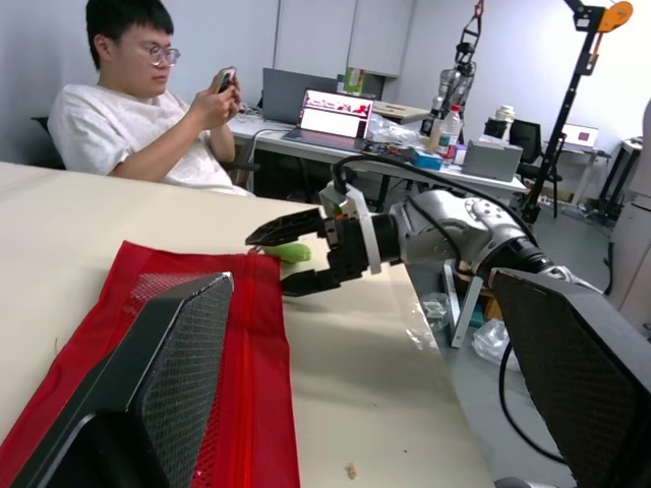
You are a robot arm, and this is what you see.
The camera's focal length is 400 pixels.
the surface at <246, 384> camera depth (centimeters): 30.2
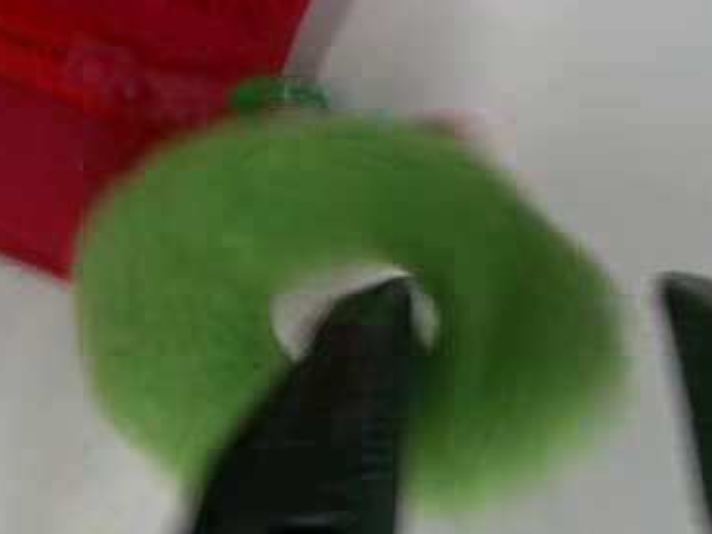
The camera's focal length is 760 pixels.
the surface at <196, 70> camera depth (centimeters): 14.5
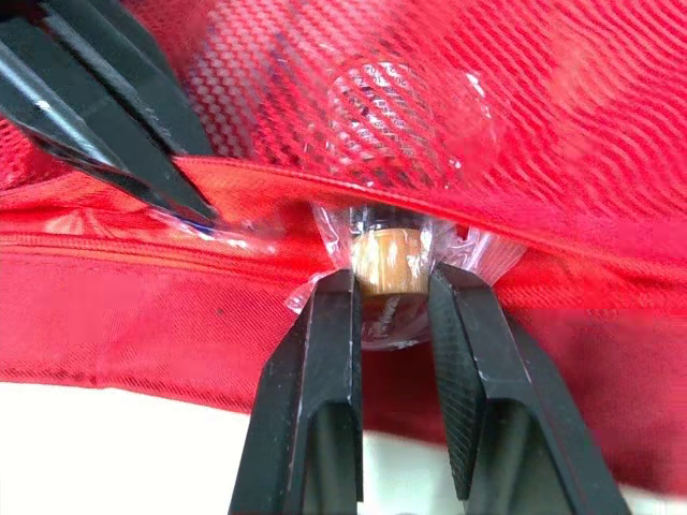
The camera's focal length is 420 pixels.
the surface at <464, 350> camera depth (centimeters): 6.6
